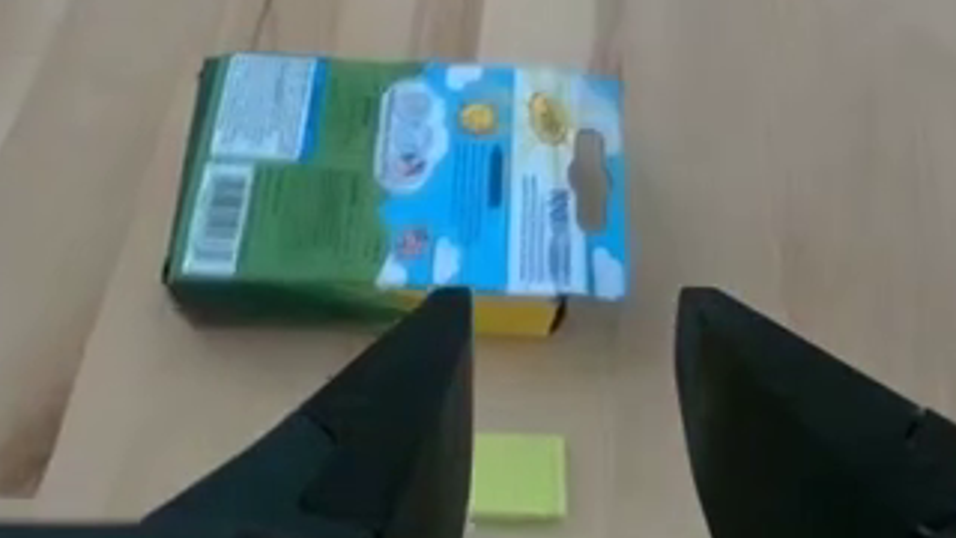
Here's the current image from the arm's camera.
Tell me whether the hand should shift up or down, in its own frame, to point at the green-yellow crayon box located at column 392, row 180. down
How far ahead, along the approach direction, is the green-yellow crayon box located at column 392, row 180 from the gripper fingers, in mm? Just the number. 141
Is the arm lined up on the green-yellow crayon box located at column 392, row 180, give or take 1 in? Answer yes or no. No
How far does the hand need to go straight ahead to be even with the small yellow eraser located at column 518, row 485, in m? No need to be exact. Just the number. 0.10
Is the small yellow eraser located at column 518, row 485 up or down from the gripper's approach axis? down
